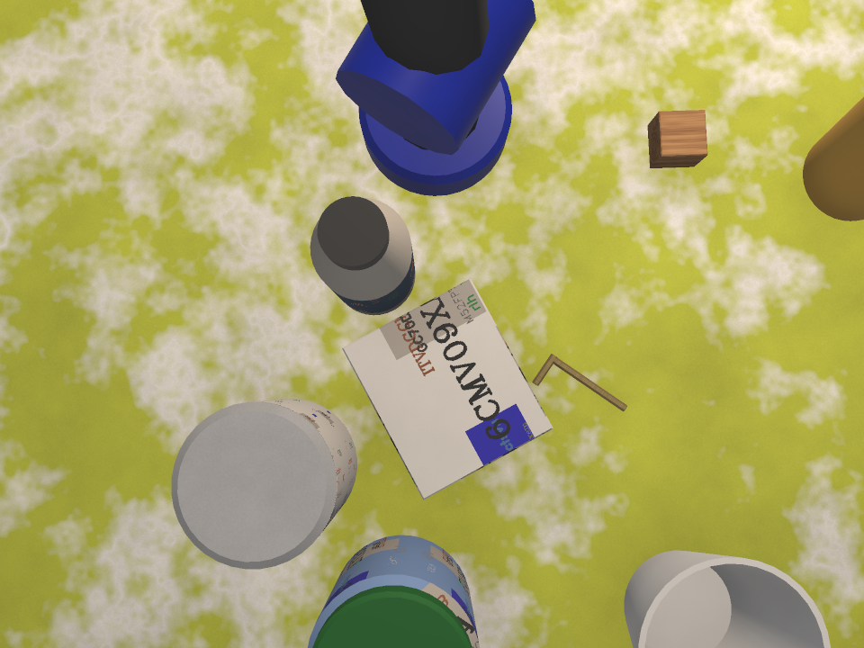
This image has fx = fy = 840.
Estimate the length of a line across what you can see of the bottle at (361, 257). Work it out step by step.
Physical size: about 4.6 cm
Endpoints: (331, 288), (401, 218)
Size in pixels = sqrt((401 - 331)^2 + (288 - 218)^2) = 99 px
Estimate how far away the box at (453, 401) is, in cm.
44.9
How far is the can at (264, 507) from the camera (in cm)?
36.5
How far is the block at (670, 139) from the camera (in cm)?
47.2
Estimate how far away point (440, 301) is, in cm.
45.5
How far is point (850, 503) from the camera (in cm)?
47.7
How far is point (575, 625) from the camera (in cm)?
47.2
